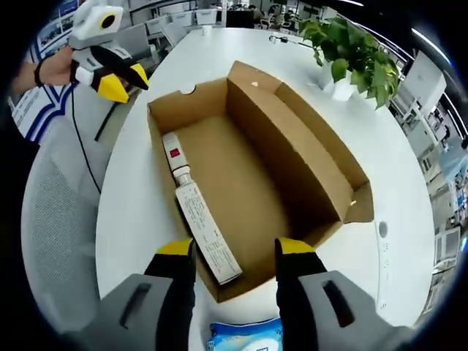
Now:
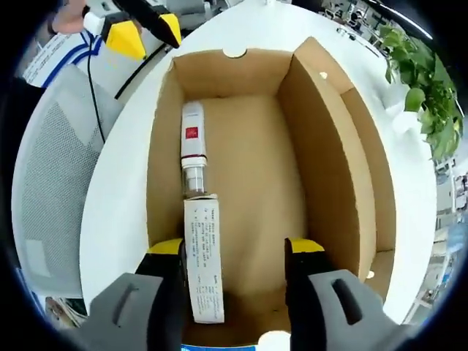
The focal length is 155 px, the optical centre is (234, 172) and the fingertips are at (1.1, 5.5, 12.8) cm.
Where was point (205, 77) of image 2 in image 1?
[172, 113]
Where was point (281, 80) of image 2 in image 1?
[225, 99]
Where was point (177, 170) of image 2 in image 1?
[172, 178]
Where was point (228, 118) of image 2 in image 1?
[196, 138]
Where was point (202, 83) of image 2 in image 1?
[171, 119]
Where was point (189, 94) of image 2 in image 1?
[163, 129]
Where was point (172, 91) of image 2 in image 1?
[154, 128]
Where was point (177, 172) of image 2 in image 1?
[172, 180]
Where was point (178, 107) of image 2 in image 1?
[159, 139]
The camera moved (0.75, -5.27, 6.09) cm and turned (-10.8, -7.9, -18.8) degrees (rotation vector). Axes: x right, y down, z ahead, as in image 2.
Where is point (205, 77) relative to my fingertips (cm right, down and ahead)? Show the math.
Same point in image 1: (172, 113)
Lens distortion: large, but it mostly cancels out here
With the camera's turn undone = (172, 113) rotated by (10.8, 7.9, 18.8) degrees = (218, 65)
Shift in x = 218 - 205 = 13 px
Pixels from centre = 218 - 234 = -16 px
Depth = (focal length × move right - pixels from centre × move ahead) / shift = (155 × 0.75 - (-16) × 6.09) / 13 = (116.25 - (-97.44)) / 13 = 213.69 / 13 = 16.4 cm
Right of the camera ≈ -3.7 cm
Down from the camera ≈ -11.8 cm
From the fingertips = (right, down, depth) - fingertips = (-3.7, -11.8, 16.4) - (1.1, 5.5, 12.8) = (-4.8, -17.3, 3.6) cm
Would closing now pinch that exact spot? no
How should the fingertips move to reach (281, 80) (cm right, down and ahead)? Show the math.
Same point in image 1: (225, 99)
Lens distortion: too large to triangulate
Depth ≈ 18.5 cm
Right of the camera ≈ 6.8 cm
Down from the camera ≈ -13.3 cm
From the fingertips = (right, down, depth) - fingertips = (6.8, -13.3, 18.5) - (1.1, 5.5, 12.8) = (5.7, -18.8, 5.7) cm
Would closing now pinch that exact spot? no
